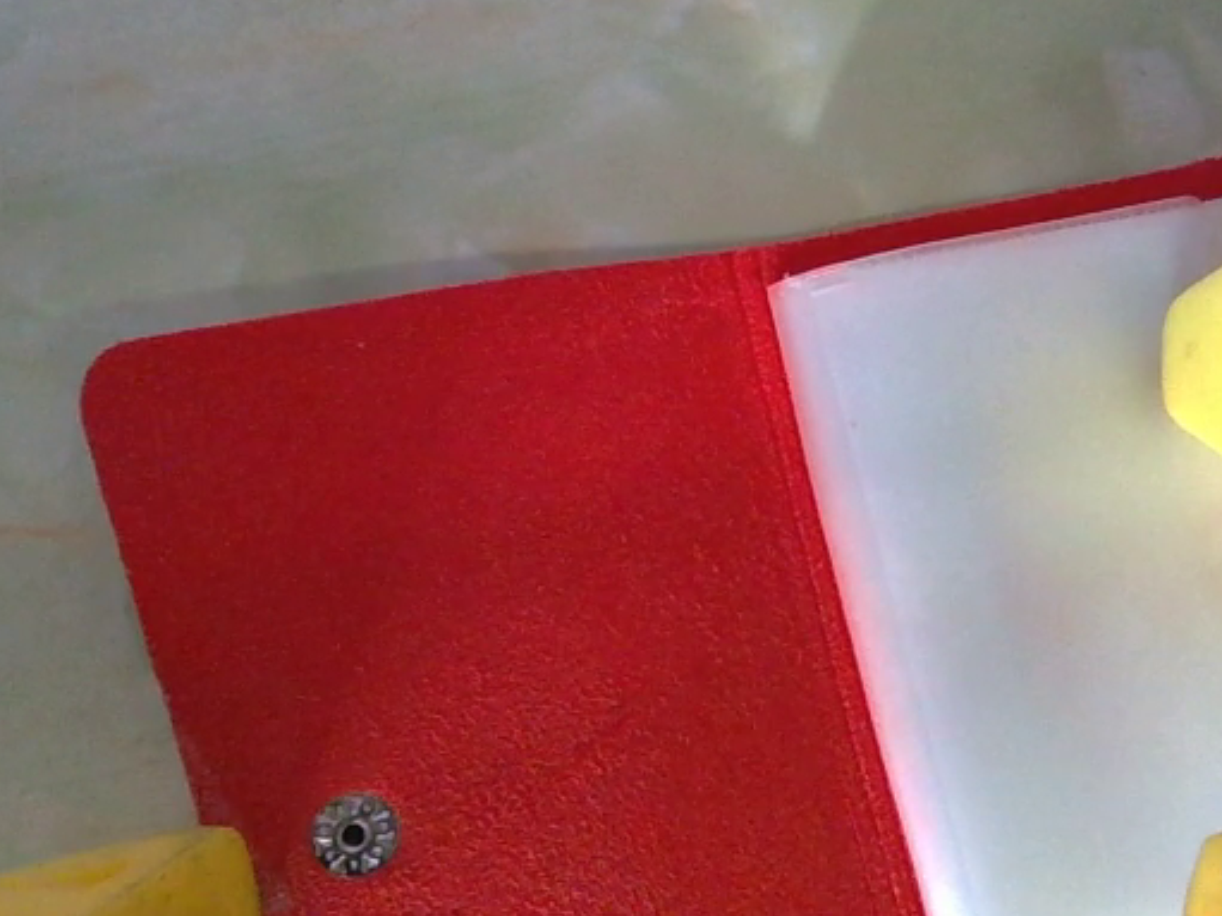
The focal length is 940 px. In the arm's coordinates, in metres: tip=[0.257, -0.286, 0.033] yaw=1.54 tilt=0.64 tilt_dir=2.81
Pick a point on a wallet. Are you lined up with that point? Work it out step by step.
Wallet: pixel (515, 646)
Spot straight below the gripper: (686, 790)
Gap right in the image ≈ -0.021 m
Gap up in the image ≈ 0.017 m
Image right, in the arm's axes = (cos(yaw), sin(yaw)) = (cos(1.54), sin(1.54)) = (0.031, 1.000)
Image up, in the arm's axes = (-sin(yaw), cos(yaw)) = (-1.000, 0.031)
Move = gap right · image right + gap up · image up = -0.021 · (0.031, 1.000) + 0.017 · (-1.000, 0.031) = (-0.018, -0.020) m
Goal = tip + move = (0.257, -0.286) + (-0.018, -0.020) = (0.239, -0.306) m
Length of the move = √((-0.018)² + (-0.020)²) = 0.027 m
Lined up (within 0.02 m)? 0.027 ≥ 0.02, so no
